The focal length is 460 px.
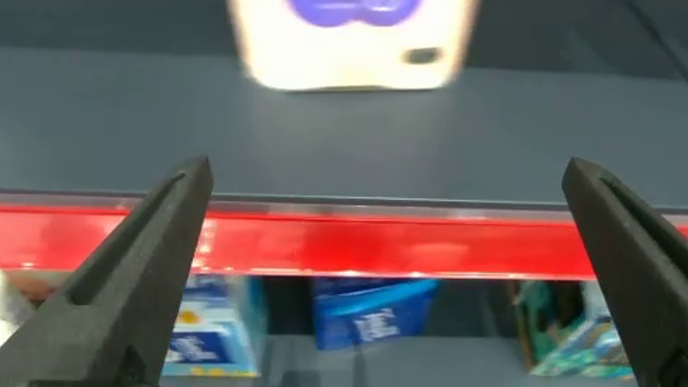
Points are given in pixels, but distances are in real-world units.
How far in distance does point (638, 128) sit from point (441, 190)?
0.16m

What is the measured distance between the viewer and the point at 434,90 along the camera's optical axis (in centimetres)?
33.7

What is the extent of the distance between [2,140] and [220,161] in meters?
0.14

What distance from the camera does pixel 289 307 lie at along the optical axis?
0.68 meters

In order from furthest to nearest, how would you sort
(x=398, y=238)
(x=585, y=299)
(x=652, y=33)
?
1. (x=585, y=299)
2. (x=652, y=33)
3. (x=398, y=238)

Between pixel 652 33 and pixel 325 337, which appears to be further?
pixel 325 337

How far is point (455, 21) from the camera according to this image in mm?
297

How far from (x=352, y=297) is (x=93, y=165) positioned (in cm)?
32.8

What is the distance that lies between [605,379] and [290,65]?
1.955ft

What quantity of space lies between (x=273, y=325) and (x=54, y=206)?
0.44 m

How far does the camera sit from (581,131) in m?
0.32

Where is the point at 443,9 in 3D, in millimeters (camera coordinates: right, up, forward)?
(62, 115, 287)

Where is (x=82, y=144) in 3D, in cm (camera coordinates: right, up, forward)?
(-16.5, 3.1, 29.2)

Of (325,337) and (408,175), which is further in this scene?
(325,337)

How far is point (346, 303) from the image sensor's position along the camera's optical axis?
0.54 meters

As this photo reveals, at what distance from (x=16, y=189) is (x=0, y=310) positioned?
1.111ft

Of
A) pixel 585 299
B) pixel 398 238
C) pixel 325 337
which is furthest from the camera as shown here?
pixel 325 337

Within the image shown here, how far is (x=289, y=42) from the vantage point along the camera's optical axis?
298mm

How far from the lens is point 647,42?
392mm

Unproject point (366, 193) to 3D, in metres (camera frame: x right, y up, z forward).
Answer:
(0.013, 0.000, 0.276)

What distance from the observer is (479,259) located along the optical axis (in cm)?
27.9

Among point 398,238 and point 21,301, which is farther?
point 21,301

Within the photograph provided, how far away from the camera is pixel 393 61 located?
31.3cm
